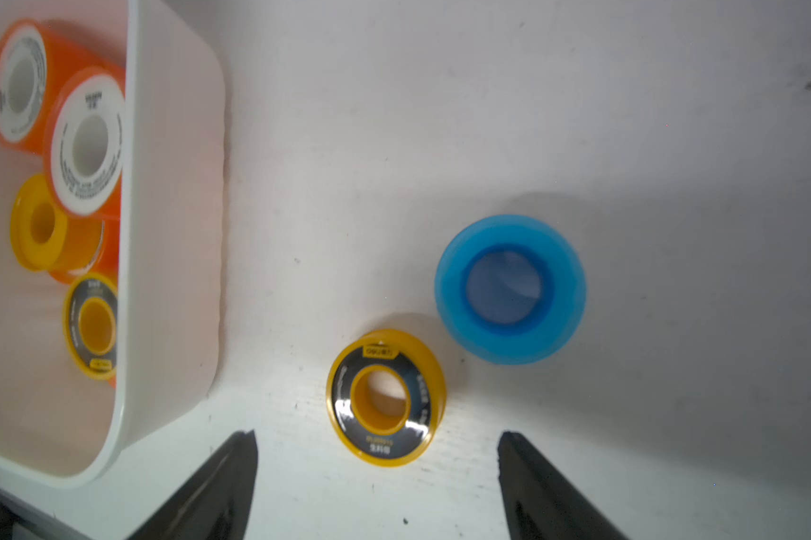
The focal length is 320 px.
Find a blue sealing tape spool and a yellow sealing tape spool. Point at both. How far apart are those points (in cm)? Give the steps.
Blue sealing tape spool: at (511, 277), depth ≈ 14.3 cm
Yellow sealing tape spool: at (387, 439), depth ≈ 14.4 cm
Offset in the image plane ≈ 8.8 cm
Depth offset = 14.4 - 14.3 = 0.1 cm
Straight-line distance = √(offset in the image plane² + depth offset²) = √(8.8² + 0.1²) = 8.8 cm
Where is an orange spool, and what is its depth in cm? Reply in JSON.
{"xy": [84, 131], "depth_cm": 16.9}
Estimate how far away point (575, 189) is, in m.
0.136
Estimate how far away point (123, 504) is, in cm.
22.6
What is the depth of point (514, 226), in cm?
12.3
